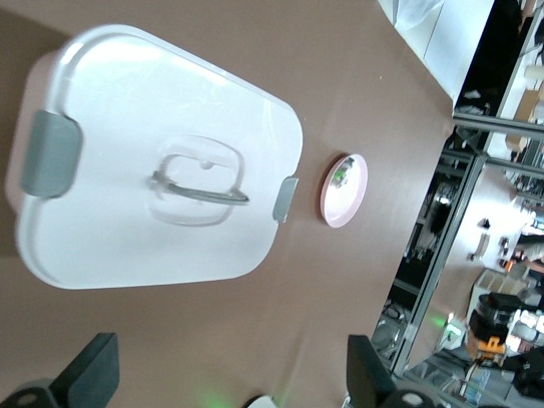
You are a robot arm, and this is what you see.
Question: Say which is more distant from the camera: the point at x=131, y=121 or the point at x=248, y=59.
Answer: the point at x=248, y=59

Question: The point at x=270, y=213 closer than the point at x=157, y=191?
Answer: no

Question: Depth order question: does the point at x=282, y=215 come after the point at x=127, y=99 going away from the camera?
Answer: yes

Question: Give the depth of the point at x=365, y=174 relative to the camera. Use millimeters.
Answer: 987 mm

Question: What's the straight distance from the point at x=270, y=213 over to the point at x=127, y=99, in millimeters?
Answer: 252 mm

